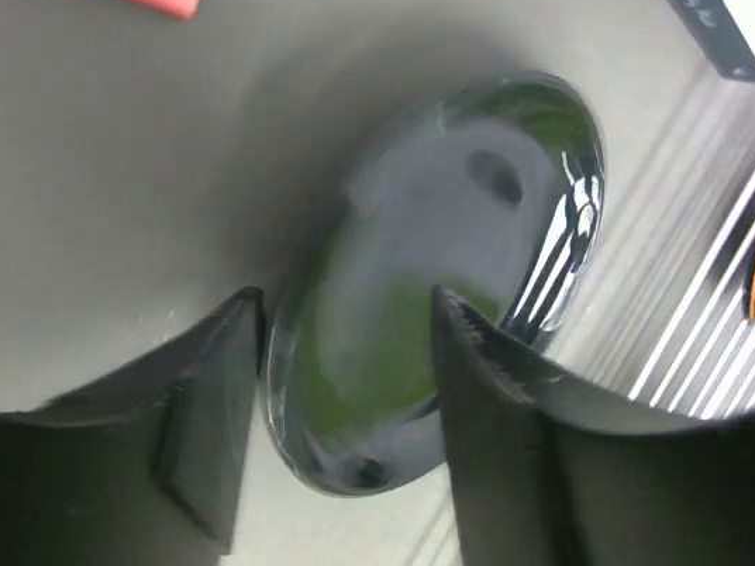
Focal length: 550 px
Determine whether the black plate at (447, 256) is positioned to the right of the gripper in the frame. Yep
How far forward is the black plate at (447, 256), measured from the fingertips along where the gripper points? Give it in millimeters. 26
